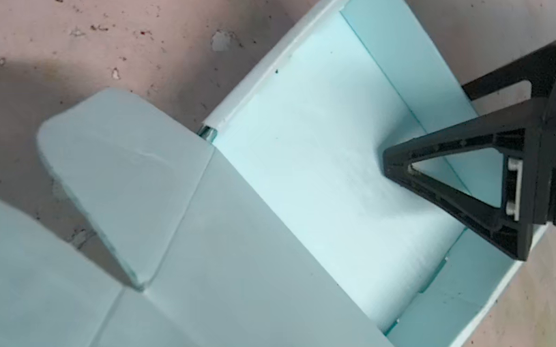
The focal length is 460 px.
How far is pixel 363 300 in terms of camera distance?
0.804 ft

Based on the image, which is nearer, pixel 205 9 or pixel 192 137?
pixel 192 137

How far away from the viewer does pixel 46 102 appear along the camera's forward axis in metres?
0.189

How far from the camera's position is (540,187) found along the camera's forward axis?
19.3 centimetres

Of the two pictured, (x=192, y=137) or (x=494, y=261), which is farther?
(x=494, y=261)

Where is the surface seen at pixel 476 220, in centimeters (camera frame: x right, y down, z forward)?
(9.6, 2.3, 22.1)

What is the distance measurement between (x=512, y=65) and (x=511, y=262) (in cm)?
10.1

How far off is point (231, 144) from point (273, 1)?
0.319ft

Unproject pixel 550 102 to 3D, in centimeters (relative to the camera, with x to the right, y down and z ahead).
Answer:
(11.2, -2.6, 19.3)

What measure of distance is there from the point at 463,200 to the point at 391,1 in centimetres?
10.2

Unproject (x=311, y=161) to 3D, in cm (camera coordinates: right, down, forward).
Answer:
(1.7, -0.4, 24.2)

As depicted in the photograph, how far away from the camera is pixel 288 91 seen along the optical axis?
24.1 cm

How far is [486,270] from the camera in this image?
24.7 cm

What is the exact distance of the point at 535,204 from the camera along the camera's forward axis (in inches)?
7.73

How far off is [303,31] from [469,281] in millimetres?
152

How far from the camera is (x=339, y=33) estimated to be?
0.259 meters

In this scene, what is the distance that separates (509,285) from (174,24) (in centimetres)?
29.5

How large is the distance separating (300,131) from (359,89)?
45 mm

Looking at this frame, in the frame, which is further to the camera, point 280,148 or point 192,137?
point 280,148

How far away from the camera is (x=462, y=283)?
249mm

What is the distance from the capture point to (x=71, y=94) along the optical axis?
196 millimetres
